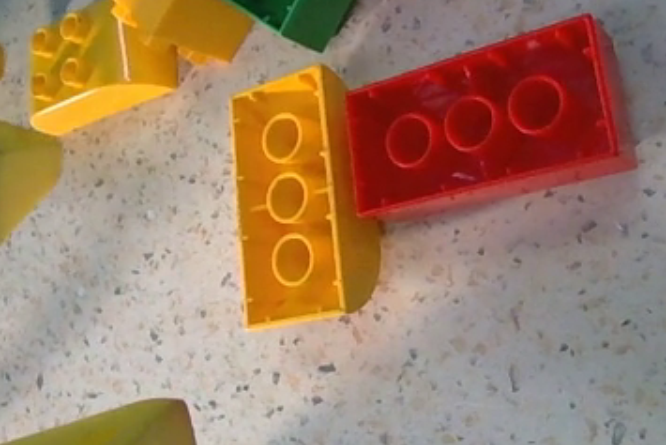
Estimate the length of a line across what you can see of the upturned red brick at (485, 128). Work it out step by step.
Physical size ≈ 3.3 cm
Opposite edges: (469, 53), (500, 196)
Apparent size = √((500 - 469)² + (196 - 53)²) = 146 px
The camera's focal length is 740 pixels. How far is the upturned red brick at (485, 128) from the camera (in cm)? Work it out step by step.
Depth = focal length · physical size / apparent size = 740 · 3.3 / 146 = 16.7 cm
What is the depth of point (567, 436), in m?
0.167
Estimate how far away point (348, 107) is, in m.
0.181
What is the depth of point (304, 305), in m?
0.182
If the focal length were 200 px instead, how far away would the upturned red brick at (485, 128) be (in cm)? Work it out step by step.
Depth = focal length · physical size / apparent size = 200 · 3.3 / 146 = 4.5 cm
